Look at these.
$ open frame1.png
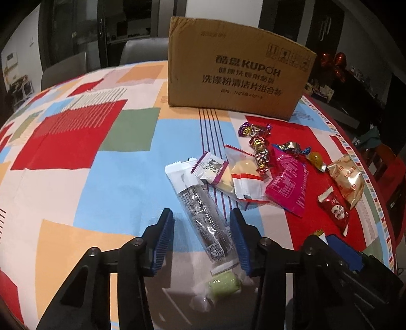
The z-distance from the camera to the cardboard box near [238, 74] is 0.19 m.
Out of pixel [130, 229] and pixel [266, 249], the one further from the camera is pixel [130, 229].
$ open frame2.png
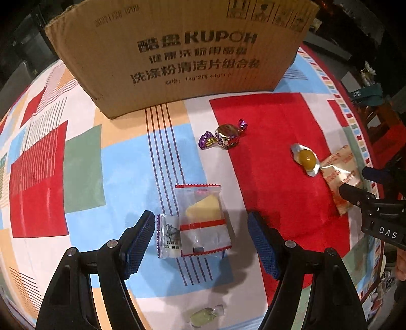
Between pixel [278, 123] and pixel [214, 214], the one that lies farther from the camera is pixel [278, 123].
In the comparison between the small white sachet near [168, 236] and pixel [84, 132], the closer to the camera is the small white sachet near [168, 236].
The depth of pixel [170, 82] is 0.14 m.
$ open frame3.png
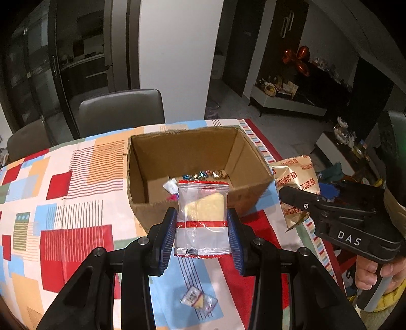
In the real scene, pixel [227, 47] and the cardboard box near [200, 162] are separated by 3.38 m, point to point.
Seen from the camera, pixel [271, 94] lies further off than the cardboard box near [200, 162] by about 1.46 m.
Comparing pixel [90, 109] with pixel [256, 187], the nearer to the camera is pixel [256, 187].
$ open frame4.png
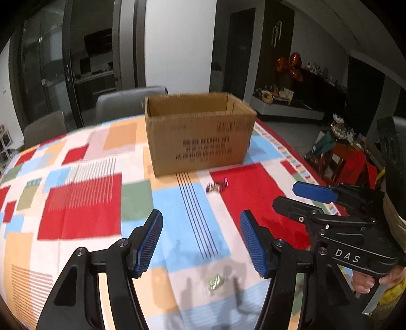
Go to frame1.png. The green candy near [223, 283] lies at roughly 0.09 m from the camera.
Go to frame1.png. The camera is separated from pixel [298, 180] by 0.14 m.
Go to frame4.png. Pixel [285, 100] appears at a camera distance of 2.12 m.
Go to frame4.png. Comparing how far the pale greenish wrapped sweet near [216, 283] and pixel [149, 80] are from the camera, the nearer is the pale greenish wrapped sweet near [216, 283].
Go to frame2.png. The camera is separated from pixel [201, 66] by 0.13 m.
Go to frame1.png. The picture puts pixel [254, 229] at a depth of 0.09 m.
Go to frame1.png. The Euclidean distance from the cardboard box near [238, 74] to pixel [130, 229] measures 0.24 m.
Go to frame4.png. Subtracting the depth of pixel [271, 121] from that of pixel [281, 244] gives -2.38 m.
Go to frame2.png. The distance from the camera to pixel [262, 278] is 0.13 m.
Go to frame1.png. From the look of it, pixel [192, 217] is 0.13 m from the camera.
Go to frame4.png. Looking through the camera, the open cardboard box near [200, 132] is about 0.30 m away.
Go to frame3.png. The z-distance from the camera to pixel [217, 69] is 2.83 m.
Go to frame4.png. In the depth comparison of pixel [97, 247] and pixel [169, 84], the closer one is pixel [97, 247].
